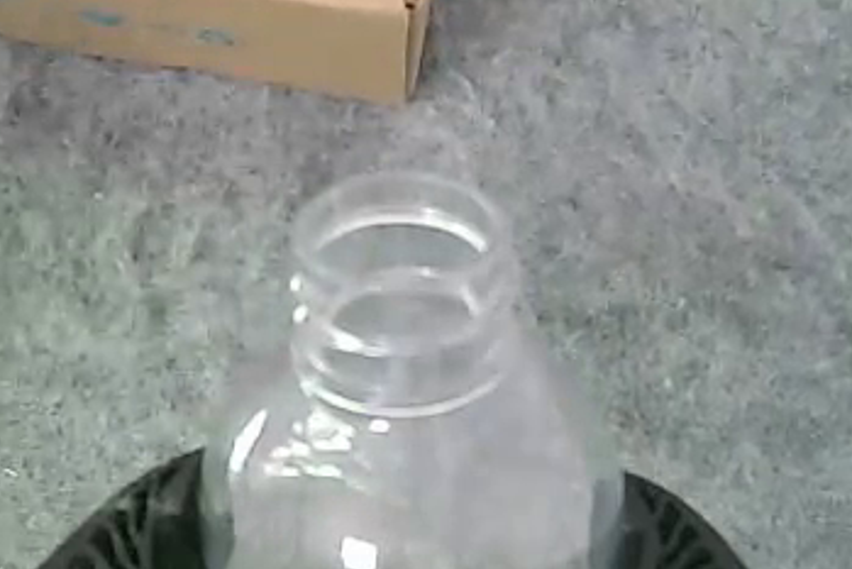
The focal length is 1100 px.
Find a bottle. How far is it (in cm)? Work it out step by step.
Position in the image: (372, 558)
Opposite edges: (206, 539), (613, 539)
Span in the image = 613 - 206 = 407 px
Actual span ≈ 4.7 cm
Distance from the camera = focal length · actual span / span in the image = 1100 · 4.7 / 407 = 12.7 cm
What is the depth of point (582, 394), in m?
0.246
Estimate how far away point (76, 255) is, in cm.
24.6
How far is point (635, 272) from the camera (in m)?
0.249
